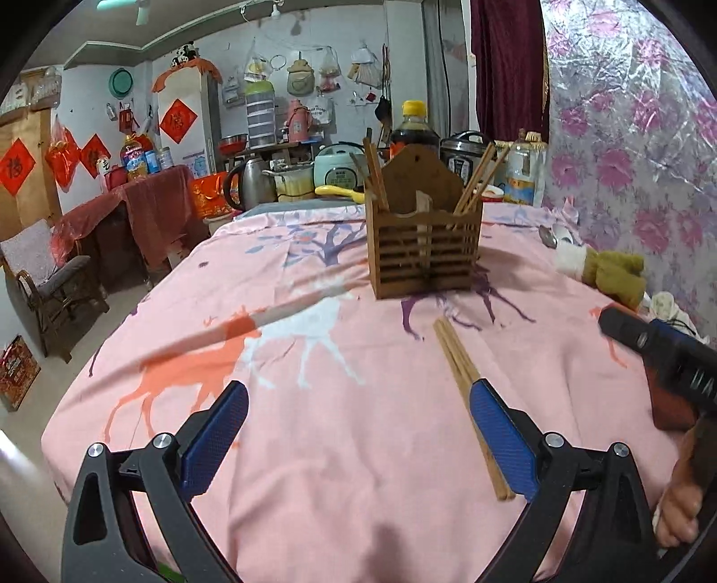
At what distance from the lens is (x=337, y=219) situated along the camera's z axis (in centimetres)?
64.6

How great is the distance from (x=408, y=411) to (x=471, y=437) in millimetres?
60

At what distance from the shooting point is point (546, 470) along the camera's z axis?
0.174 ft

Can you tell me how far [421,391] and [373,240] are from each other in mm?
183

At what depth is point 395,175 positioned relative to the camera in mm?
335

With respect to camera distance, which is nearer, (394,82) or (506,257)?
(506,257)

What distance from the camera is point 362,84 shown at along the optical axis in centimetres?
187.6

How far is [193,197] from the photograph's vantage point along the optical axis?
5.709 ft

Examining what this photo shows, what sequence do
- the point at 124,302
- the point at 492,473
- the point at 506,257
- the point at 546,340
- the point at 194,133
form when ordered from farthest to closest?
the point at 194,133
the point at 124,302
the point at 506,257
the point at 546,340
the point at 492,473

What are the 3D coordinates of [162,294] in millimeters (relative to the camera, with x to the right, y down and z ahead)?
(-355, -20, 405)

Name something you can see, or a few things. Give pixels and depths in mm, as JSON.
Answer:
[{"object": "pink cloth", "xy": [314, 449], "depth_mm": 194}, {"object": "slatted wooden utensil holder", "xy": [424, 251], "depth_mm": 343}, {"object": "dark sauce bottle", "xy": [415, 130], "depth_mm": 326}]

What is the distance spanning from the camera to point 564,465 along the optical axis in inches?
1.98

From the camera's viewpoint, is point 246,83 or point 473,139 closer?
point 473,139

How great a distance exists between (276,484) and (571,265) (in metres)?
0.51

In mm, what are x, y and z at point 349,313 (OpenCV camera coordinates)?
(-13, 10, 342)

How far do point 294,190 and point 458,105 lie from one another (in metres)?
1.94

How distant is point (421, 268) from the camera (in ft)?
1.16

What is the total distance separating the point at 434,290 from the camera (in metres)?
0.37
